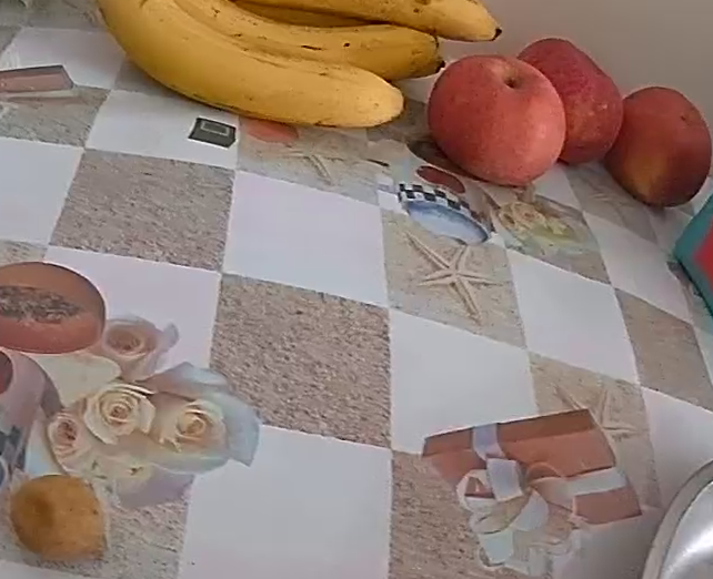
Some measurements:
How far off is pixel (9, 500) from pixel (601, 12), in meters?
0.473 meters.
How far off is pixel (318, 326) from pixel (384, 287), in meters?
0.039 meters.
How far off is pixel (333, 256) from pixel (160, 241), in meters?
0.070 meters.
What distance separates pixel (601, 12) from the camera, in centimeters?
44.3 centimeters.
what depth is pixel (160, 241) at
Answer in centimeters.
25.8 centimeters.
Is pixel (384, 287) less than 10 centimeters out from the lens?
No.
